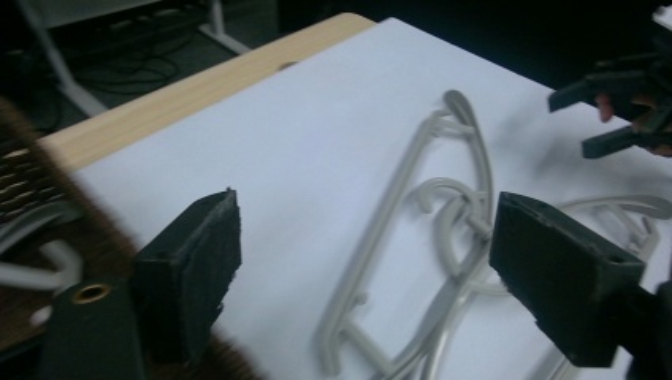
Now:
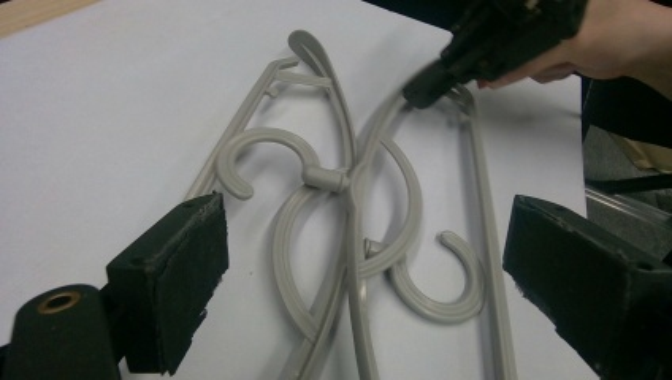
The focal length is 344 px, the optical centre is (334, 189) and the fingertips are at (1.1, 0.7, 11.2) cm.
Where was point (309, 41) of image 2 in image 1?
[459, 98]
